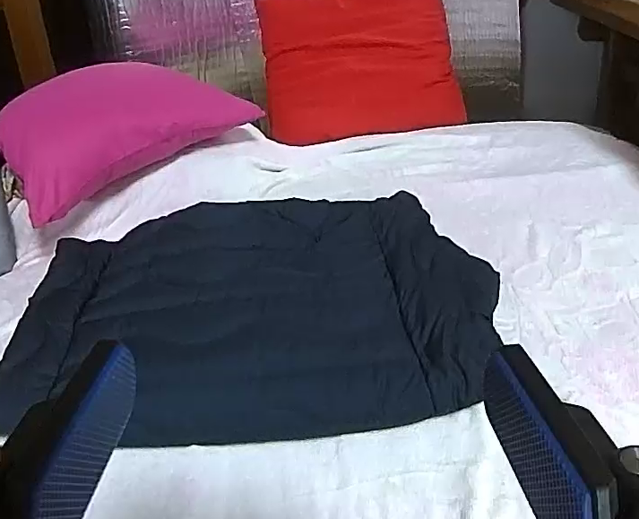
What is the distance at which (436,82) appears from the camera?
3.465 ft

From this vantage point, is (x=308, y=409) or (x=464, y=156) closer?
(x=308, y=409)

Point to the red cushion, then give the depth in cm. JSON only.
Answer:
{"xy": [358, 59], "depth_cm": 106.4}

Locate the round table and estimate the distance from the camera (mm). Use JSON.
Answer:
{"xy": [608, 282], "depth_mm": 565}

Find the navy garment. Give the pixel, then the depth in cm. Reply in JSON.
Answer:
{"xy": [258, 328], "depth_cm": 49.7}

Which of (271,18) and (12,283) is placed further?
(271,18)

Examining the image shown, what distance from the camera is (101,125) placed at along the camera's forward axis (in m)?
0.763

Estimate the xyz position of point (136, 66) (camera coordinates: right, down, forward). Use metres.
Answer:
(-0.323, -0.334, 0.889)

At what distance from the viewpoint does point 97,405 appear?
0.320 ft

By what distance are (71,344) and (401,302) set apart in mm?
325

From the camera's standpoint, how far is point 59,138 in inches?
29.25

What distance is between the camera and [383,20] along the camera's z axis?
1074 mm

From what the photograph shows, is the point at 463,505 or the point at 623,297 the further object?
the point at 623,297

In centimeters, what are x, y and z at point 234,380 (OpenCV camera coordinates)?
(-7.1, 10.4, 45.8)

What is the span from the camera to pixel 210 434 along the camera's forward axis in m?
0.450

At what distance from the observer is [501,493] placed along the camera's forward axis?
38.2 cm

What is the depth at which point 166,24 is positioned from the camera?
1.170 m

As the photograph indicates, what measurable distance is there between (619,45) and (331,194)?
880 mm

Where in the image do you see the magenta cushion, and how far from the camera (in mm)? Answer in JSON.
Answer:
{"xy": [107, 129], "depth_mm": 761}

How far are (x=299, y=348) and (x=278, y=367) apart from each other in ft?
0.087

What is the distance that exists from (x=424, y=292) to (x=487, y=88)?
0.903 metres
